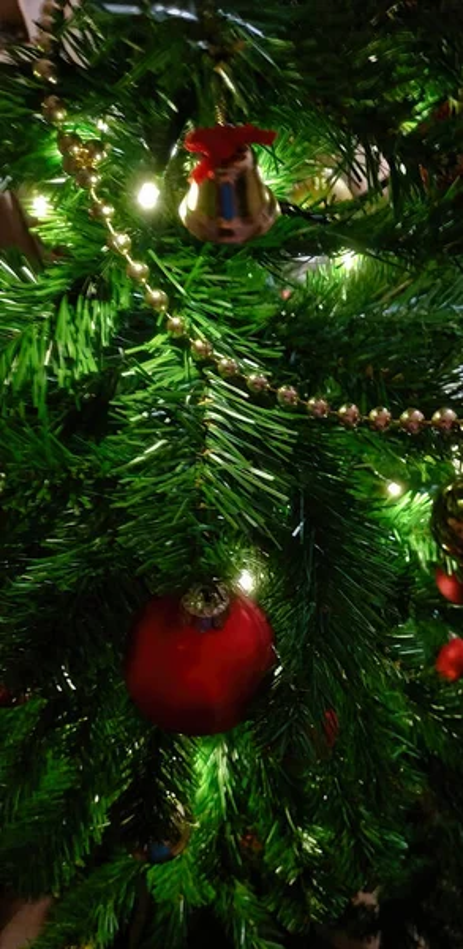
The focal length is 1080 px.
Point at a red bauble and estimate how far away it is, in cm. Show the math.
Pixel: (198, 665)
Endpoints: (127, 687), (272, 642)
Size in the image = sqrt((272 - 127)^2 + (687 - 642)^2) = 152 px
True size ≈ 6.3 cm
Distance from the camera = focal length * true size / size in the image = 1080 * 6.3 / 152 = 44.8 cm
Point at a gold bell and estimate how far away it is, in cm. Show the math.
Pixel: (229, 203)
Endpoints: (191, 233), (261, 177)
Size in the image = sqrt((261 - 191)^2 + (233 - 177)^2) = 90 px
True size ≈ 3.5 cm
Distance from the camera = focal length * true size / size in the image = 1080 * 3.5 / 90 = 42.0 cm
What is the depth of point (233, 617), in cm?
45.3
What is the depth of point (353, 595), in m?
0.441
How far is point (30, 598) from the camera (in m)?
0.463
